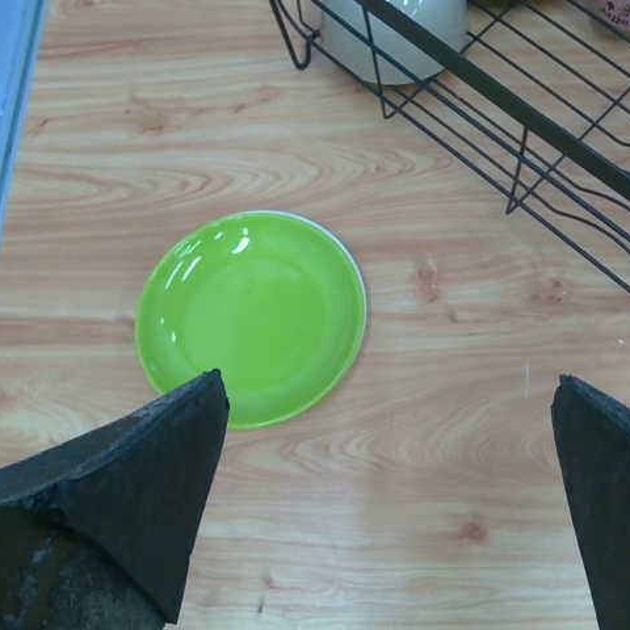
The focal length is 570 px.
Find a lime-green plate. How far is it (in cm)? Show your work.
Location: (255, 305)
Edge pixels: (157, 268), (351, 363)
Size in pixels = √((351 - 157)² + (363 - 268)²) = 216 px
Physical size ≈ 15.1 cm
Depth = focal length · physical size / size in pixels = 570 · 15.1 / 216 = 39.8 cm
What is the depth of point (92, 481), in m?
0.082
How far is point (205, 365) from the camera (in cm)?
38.5
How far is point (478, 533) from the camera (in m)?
0.355
